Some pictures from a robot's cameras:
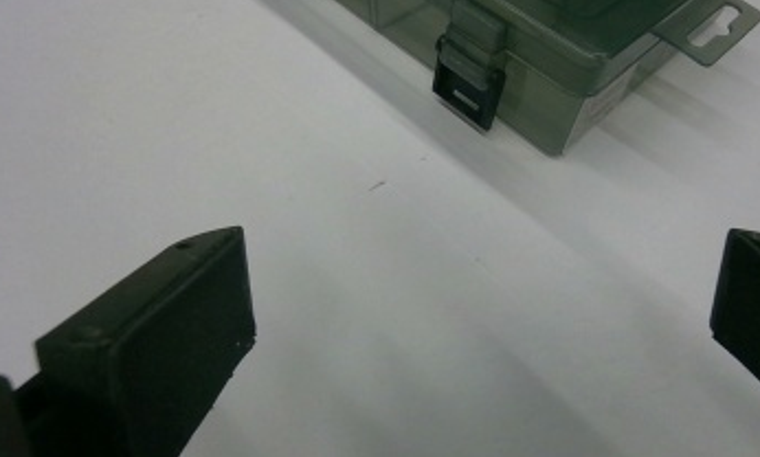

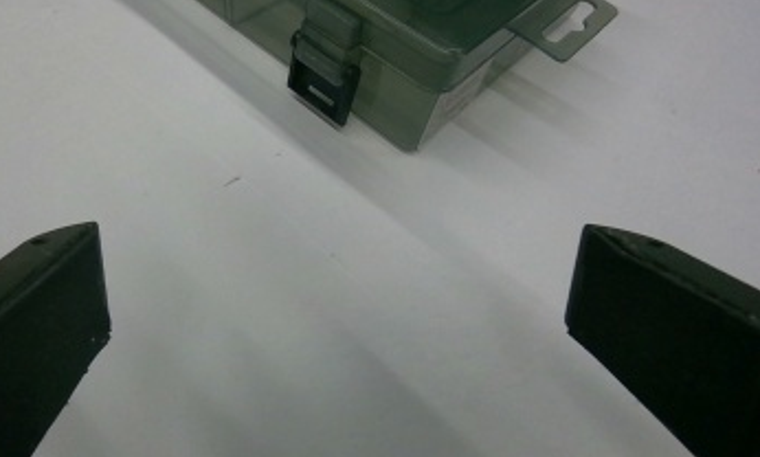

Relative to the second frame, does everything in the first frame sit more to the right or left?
Right
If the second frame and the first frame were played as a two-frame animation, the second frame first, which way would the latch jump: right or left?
Right
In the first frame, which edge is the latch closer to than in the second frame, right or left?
Right
